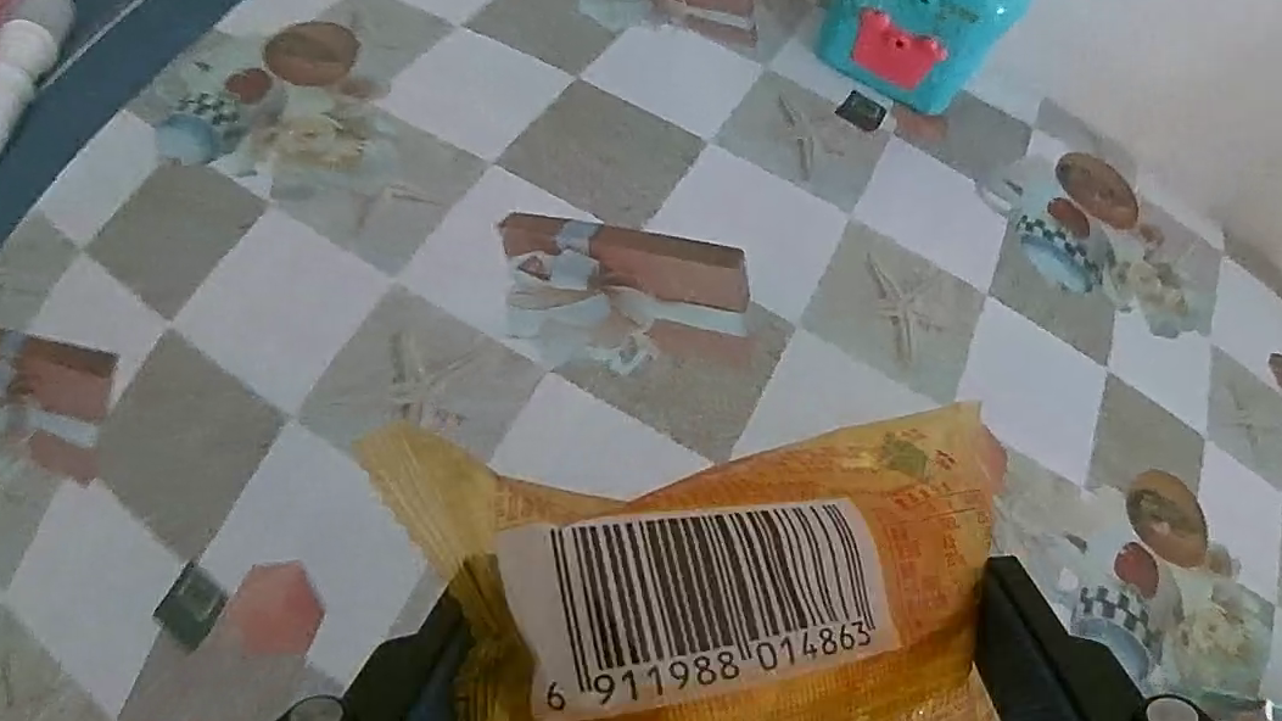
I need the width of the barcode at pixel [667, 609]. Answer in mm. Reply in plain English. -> In reality, the barcode at pixel [667, 609] is 24 millimetres wide.
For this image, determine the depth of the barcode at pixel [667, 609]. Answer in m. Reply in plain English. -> The z-distance from the camera to the barcode at pixel [667, 609] is 0.09 metres.
